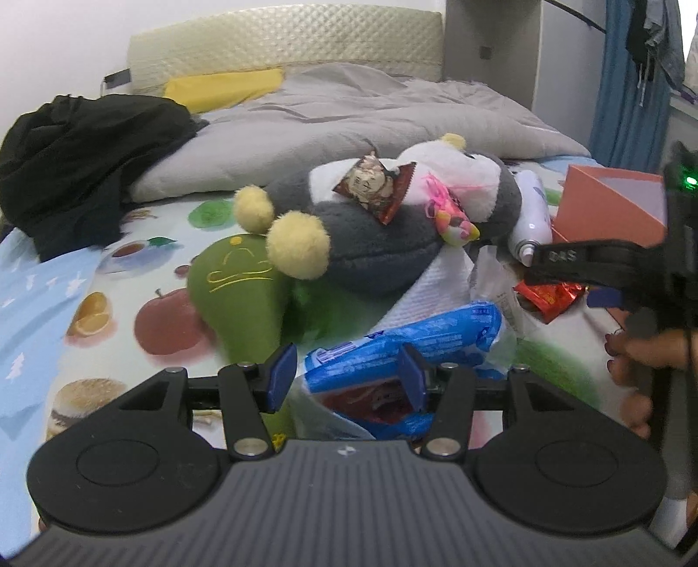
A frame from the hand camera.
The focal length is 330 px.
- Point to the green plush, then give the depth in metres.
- (240, 279), 0.252 m
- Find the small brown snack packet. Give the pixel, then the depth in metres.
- (374, 187), 0.229 m
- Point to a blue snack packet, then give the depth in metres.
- (443, 336), 0.178 m
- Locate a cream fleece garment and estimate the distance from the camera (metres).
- Not in frame.
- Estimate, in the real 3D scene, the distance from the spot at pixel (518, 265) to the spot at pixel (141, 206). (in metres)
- 0.582 m.
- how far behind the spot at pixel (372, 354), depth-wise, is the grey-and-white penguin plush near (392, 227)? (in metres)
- 0.080 m.
